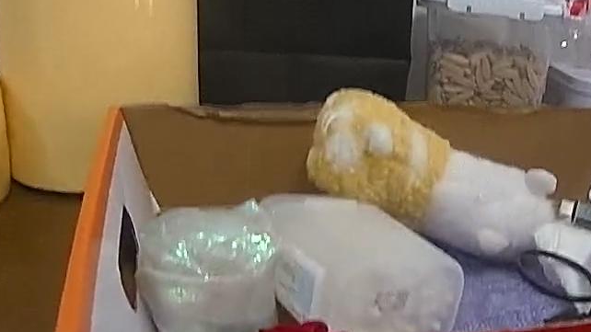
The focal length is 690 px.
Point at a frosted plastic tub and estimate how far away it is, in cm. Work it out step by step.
Location: (367, 274)
Edge pixels: (277, 249), (459, 303)
Size in pixels = sqrt((459 - 277)^2 + (303 - 249)^2) = 190 px
Physical size ≈ 7.7 cm
Depth = focal length * physical size / size in pixels = 690 * 7.7 / 190 = 28.0 cm
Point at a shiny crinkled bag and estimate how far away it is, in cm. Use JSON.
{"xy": [208, 274], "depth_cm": 26.1}
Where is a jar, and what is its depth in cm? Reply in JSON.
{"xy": [489, 42], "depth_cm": 50.8}
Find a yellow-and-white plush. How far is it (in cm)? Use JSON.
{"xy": [406, 170], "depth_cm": 31.9}
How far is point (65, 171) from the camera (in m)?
0.43
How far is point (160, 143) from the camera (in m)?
0.38
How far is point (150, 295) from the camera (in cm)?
26.7
